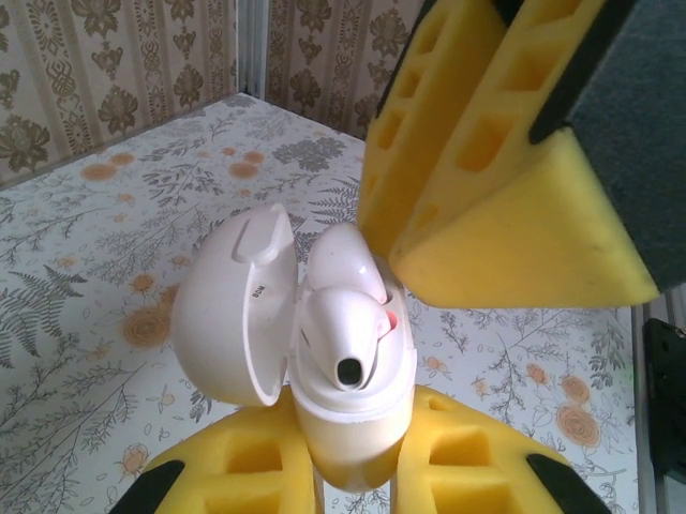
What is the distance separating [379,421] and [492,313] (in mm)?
435

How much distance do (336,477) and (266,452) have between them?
0.041 feet

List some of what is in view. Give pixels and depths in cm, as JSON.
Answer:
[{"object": "charging case", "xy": [354, 423], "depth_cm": 6.0}]

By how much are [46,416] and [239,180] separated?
13.90 inches

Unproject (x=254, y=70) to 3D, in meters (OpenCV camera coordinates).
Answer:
(-0.178, -0.362, 0.801)

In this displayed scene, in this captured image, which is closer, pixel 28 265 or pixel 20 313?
pixel 20 313

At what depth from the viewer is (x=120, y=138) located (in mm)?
622

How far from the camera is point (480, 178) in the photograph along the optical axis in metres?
0.060

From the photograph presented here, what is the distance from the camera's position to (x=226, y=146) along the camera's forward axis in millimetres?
630

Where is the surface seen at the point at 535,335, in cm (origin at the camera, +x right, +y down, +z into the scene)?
(20.5, 8.5, 45.0)

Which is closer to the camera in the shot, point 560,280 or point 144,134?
point 560,280

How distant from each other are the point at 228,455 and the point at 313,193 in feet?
1.725

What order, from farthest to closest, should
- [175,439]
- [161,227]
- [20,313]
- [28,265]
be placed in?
[161,227], [28,265], [20,313], [175,439]

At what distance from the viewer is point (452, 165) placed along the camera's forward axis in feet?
0.226

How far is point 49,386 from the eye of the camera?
323 millimetres

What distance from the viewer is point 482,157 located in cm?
6.8

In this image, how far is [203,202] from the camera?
520mm

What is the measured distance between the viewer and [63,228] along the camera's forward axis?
1.470ft
